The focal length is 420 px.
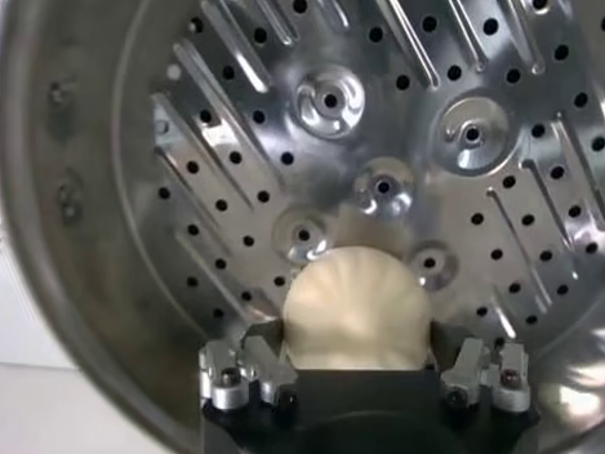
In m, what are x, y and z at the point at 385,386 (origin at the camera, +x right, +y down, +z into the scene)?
(0.031, 0.059, 0.154)

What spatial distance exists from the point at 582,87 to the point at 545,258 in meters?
0.09

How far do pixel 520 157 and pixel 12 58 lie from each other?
212mm

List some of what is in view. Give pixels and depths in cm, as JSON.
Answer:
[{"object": "perforated tray", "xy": [345, 133], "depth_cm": 21.0}]

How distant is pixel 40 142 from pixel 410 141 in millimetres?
159

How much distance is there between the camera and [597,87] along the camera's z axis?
187 millimetres

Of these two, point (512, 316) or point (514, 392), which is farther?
point (512, 316)

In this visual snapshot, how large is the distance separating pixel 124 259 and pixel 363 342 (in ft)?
0.44

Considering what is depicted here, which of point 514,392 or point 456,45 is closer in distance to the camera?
point 514,392

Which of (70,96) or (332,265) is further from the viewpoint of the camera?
(332,265)

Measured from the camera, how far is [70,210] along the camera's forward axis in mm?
198

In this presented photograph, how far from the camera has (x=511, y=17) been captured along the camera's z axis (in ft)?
0.60

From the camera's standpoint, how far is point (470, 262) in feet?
0.74

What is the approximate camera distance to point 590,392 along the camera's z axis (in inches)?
7.65

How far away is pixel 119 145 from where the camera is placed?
22.4 cm

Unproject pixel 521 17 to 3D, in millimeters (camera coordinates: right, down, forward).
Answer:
(98, -94, 181)

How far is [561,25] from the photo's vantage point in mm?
180

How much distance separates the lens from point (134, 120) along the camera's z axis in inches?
8.71
